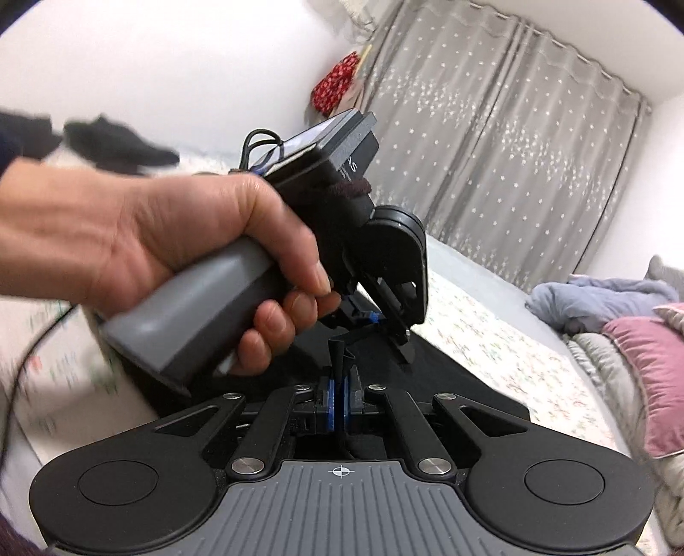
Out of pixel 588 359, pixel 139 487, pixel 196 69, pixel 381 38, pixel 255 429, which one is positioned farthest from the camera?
pixel 381 38

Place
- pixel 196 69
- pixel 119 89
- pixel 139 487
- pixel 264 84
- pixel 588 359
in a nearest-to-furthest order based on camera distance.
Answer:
1. pixel 139 487
2. pixel 588 359
3. pixel 119 89
4. pixel 196 69
5. pixel 264 84

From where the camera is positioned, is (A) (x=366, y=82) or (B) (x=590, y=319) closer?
(B) (x=590, y=319)

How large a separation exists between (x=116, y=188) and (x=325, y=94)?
8.670 feet

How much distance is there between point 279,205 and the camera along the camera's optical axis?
144 mm

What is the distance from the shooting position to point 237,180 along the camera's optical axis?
132 mm

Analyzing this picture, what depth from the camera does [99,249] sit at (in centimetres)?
9.6

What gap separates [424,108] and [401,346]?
2516 mm

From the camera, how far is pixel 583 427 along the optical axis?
1.087 feet

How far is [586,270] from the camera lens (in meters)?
2.02

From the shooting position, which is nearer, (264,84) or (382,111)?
(264,84)

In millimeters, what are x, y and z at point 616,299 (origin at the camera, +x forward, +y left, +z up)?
(854, -1004, -12)

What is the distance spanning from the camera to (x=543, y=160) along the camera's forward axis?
1.97 metres

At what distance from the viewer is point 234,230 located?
13.4cm

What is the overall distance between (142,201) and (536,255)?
2.64m

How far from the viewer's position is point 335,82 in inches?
84.85

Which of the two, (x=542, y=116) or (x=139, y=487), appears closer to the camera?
(x=139, y=487)

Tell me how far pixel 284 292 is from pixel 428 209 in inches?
95.40

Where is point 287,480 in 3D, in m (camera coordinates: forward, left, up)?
(0.052, 0.011, -0.035)

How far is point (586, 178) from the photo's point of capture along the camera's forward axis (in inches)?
73.28

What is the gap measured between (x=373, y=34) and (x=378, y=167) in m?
1.31

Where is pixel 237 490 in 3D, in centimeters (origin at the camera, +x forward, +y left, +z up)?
(4.8, 2.0, -3.6)

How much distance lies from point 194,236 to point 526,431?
136mm
